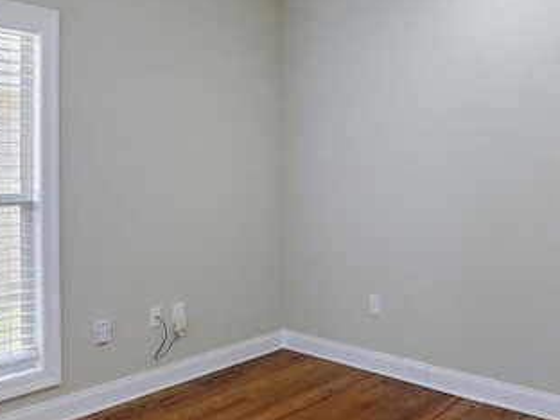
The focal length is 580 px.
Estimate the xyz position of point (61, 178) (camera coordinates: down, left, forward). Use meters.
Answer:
(-0.17, 1.08, 3.09)

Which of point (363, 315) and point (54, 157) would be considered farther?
point (363, 315)

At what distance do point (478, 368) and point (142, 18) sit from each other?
2723 mm

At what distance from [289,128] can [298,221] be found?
26.1 inches

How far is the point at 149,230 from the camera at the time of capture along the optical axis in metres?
3.48

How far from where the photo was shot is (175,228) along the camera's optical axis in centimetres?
359

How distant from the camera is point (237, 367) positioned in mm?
3890

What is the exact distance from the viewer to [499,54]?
298 cm

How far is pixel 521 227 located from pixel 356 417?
1315 mm

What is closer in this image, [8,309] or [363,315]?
[8,309]

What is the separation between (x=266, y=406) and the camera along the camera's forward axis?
326 centimetres

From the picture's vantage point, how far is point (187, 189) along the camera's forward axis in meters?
3.64

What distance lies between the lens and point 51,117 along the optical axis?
3.02 m

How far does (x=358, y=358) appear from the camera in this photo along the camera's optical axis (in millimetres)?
3796

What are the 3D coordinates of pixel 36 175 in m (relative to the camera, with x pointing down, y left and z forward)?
(-0.18, 1.18, 3.03)

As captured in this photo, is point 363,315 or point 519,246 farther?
point 363,315

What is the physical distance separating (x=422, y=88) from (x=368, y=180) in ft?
2.22

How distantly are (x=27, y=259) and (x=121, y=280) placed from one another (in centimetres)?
51

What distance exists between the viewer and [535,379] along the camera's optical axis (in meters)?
2.97

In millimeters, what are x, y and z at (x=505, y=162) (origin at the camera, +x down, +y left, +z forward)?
(-255, -1208, 2999)

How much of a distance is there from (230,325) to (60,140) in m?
1.60
